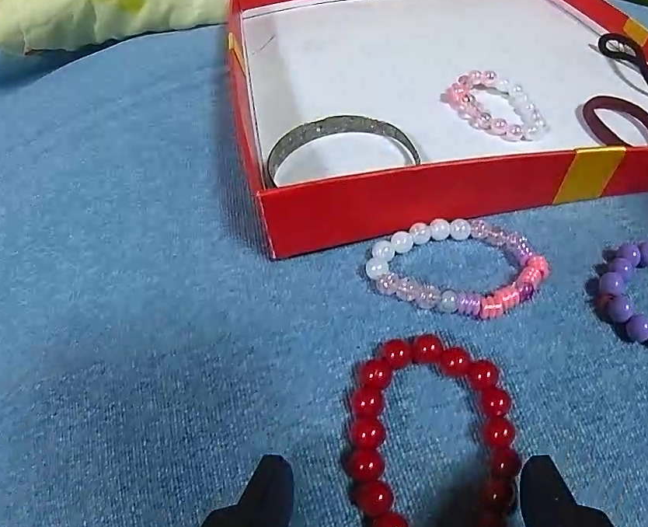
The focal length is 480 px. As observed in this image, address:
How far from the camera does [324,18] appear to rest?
0.311m

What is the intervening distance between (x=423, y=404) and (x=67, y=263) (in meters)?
0.158

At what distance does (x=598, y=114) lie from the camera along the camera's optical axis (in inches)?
8.49

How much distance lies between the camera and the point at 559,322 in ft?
0.474

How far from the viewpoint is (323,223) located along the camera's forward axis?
0.162 meters

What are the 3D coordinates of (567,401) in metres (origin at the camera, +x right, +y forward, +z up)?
(0.074, 0.127, -0.041)

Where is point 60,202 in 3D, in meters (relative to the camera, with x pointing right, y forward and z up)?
(-0.135, 0.218, 0.036)

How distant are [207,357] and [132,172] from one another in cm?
12.0

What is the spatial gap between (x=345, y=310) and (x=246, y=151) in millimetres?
67

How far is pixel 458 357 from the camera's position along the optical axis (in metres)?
0.137

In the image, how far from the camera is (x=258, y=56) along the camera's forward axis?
279mm

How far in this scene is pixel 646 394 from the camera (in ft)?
0.407

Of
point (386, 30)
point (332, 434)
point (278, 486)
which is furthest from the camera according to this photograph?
point (386, 30)

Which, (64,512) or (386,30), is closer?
(64,512)

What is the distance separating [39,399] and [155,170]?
4.66 inches

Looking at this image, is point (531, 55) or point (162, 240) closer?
point (162, 240)

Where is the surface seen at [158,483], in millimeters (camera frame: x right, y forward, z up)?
(-52, 125, -62)

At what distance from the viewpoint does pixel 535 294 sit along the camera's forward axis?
15.2cm

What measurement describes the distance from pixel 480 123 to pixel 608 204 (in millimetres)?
70

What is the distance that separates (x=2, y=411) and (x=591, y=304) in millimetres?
221

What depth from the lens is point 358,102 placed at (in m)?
0.230

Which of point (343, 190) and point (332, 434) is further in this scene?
point (343, 190)

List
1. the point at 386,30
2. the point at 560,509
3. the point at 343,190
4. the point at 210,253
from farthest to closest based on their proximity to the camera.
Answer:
the point at 386,30, the point at 210,253, the point at 343,190, the point at 560,509
